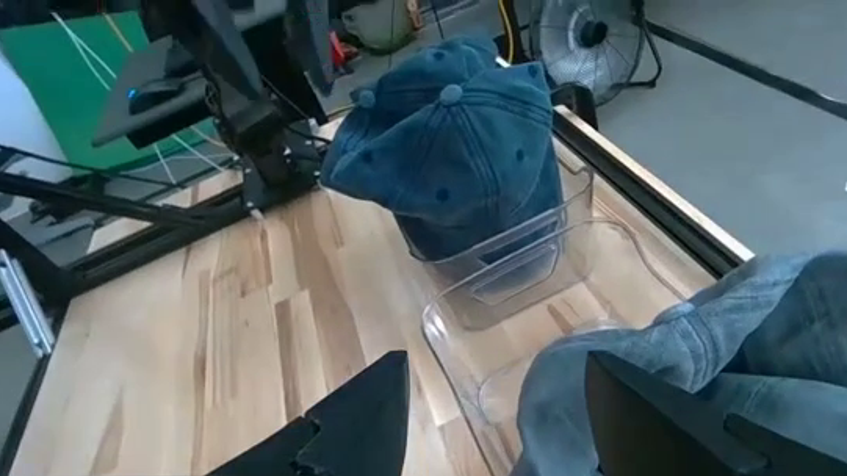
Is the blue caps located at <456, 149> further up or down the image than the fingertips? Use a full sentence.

The blue caps located at <456, 149> is further up in the image.

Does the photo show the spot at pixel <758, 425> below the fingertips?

Yes.

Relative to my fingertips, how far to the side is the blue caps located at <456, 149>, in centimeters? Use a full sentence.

In the left-right direction, the blue caps located at <456, 149> is displaced from the claw by 1.2 cm left.

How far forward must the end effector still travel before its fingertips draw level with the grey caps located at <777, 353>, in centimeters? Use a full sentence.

In the gripper's forward direction, the gap from the tips to the grey caps located at <777, 353> measures 11.9 cm.

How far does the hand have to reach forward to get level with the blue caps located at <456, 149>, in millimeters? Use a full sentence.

In the gripper's forward direction, the gap from the tips to the blue caps located at <456, 149> measures 285 mm.

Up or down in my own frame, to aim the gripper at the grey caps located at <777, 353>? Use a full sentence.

In gripper coordinates, the vertical direction toward the grey caps located at <777, 353> is down.

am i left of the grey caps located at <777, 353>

Yes

